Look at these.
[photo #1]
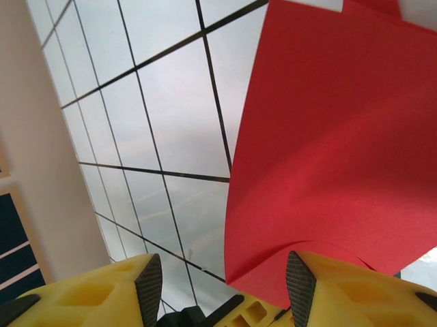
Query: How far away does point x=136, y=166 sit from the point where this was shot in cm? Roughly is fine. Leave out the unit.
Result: 31
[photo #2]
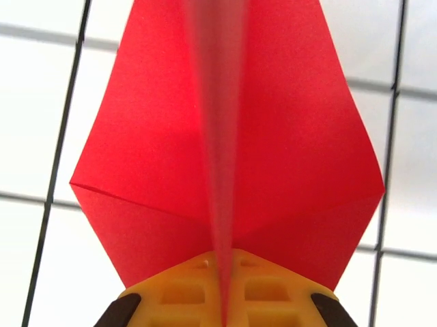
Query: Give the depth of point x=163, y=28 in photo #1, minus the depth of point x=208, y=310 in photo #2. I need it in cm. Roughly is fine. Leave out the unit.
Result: 14
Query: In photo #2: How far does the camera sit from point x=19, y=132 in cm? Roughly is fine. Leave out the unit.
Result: 16
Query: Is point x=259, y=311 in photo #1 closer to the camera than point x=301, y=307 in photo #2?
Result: No
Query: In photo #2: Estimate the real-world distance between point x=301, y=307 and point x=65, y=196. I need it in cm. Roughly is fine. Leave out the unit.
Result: 15
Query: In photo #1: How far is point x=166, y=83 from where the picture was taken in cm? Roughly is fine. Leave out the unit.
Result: 22
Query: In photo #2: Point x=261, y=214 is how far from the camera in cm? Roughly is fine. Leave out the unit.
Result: 9
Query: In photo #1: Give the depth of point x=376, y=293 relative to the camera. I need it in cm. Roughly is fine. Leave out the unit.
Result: 7
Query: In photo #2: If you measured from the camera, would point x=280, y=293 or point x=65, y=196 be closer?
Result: point x=280, y=293
